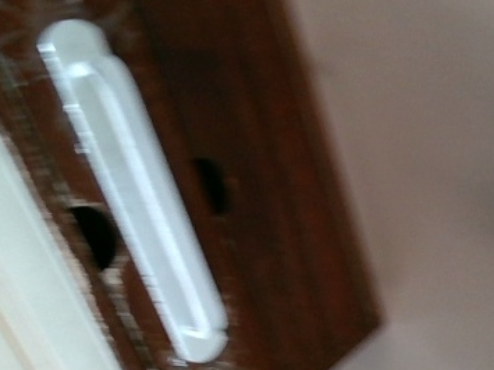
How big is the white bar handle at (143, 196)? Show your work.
True size ≈ 21.0 cm
Opposite edges: (66, 22), (215, 357)
Size in pixels = √((215 − 66)² + (357 − 22)²) = 367 px
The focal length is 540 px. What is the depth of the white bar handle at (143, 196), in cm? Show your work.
Distance from the camera = focal length × true size ÷ size in pixels = 540 × 21.0 ÷ 367 = 30.9 cm
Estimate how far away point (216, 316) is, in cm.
34.0
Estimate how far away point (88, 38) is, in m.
0.284
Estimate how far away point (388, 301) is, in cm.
42.2
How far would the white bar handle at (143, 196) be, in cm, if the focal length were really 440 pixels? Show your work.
Distance from the camera = focal length × true size ÷ size in pixels = 440 × 21.0 ÷ 367 = 25.2 cm
